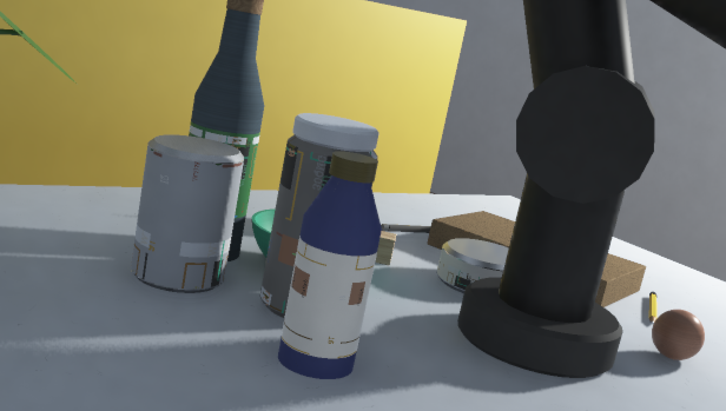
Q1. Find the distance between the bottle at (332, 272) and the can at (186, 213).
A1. approximately 153 millimeters

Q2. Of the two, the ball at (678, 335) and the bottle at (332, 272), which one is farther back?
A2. the ball

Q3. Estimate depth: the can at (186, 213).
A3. approximately 641 millimeters

